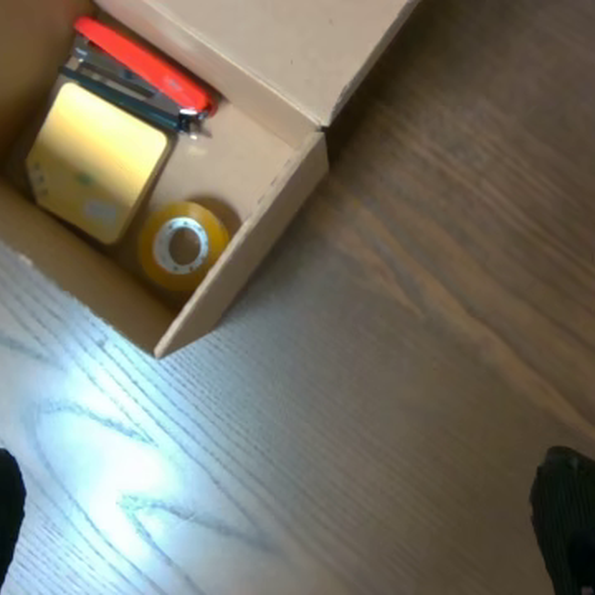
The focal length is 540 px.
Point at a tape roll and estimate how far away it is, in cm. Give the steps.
Position in the image: (184, 217)
Edge pixels: (153, 279), (205, 209)
Span in the image = sqrt((205 - 153)**2 + (279 - 209)**2) = 87 px
Actual span ~ 5.5 cm
Distance = focal length * actual span / span in the image = 540 * 5.5 / 87 = 34.1 cm
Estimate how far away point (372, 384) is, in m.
0.343
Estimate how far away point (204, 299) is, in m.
0.262
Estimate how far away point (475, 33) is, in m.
0.321
